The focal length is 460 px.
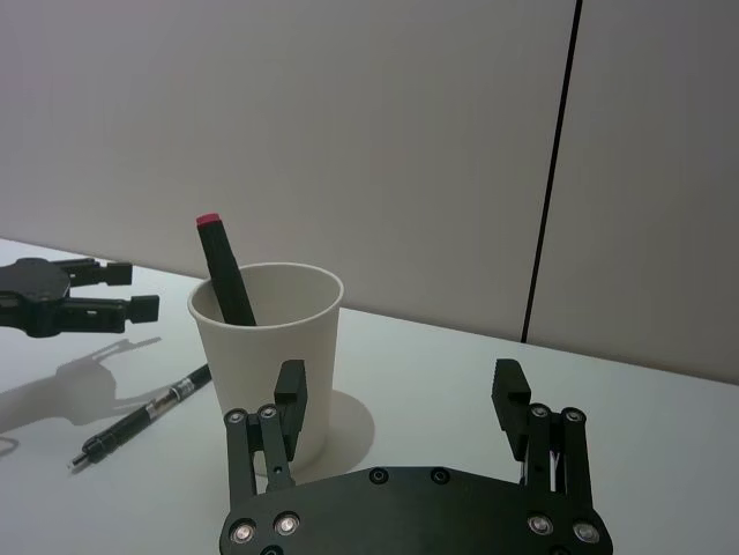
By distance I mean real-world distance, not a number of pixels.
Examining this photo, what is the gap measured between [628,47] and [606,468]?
11.36 inches

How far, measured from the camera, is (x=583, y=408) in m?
0.344

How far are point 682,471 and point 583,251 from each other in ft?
0.575

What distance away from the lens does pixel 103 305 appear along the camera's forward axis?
299 mm

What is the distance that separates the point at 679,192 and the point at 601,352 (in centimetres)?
15.2

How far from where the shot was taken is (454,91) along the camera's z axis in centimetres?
37.2

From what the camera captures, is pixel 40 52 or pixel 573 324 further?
pixel 40 52

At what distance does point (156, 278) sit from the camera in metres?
0.552

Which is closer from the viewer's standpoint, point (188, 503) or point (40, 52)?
point (188, 503)

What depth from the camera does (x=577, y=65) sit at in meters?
0.333

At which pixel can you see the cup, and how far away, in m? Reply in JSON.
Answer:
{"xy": [266, 346], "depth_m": 0.229}

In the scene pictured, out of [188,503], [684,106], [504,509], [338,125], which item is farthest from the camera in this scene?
[338,125]

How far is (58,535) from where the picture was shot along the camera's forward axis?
242 mm

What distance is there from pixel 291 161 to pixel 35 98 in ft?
1.166

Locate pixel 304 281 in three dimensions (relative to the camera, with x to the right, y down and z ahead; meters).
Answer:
(-0.045, 0.003, 0.301)

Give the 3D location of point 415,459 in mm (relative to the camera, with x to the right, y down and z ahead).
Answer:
(28, 119, 295)

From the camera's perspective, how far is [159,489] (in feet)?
0.886

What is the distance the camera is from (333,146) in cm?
42.8
